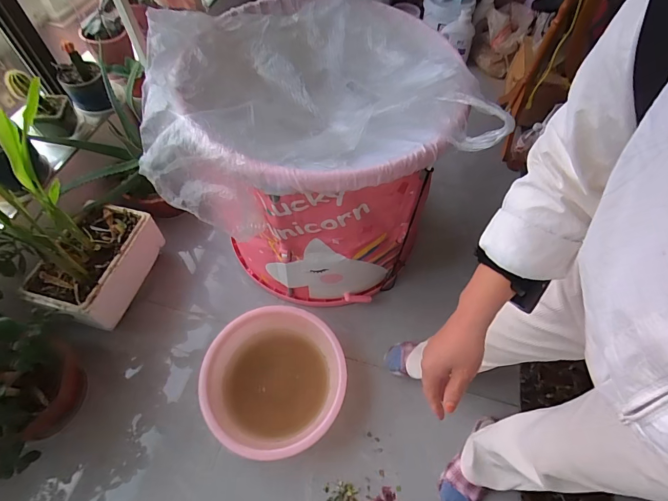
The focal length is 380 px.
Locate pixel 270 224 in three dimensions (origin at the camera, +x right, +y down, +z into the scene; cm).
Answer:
(-14.8, -6.2, 87.9)

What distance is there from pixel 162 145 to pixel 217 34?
36.1cm

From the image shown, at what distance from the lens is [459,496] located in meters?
0.939

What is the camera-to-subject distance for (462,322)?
0.458m

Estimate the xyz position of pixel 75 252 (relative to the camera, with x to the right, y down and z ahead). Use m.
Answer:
(-0.699, 0.003, 1.028)

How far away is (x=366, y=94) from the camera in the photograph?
89.7 centimetres

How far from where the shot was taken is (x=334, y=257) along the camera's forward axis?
0.977 m

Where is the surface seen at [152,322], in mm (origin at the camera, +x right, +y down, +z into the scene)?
(-590, 232, 1243)

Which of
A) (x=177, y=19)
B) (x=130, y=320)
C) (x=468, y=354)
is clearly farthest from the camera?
(x=130, y=320)

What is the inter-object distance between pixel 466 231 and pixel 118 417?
138.4cm

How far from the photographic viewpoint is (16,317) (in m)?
0.966

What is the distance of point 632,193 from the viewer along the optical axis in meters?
0.202

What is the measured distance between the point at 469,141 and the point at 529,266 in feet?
1.228

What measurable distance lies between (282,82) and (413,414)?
0.953 meters

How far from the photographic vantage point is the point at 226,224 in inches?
31.46

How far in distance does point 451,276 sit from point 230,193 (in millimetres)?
786

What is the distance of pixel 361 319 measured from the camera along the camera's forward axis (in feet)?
3.981

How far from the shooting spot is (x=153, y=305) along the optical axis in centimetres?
123.8

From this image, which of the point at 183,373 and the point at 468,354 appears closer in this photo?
the point at 468,354

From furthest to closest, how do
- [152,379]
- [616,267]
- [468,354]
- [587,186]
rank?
[152,379] → [468,354] → [587,186] → [616,267]

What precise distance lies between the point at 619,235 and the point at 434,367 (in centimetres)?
29.6

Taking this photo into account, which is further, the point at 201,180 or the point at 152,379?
the point at 152,379

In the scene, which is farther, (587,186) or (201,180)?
(201,180)
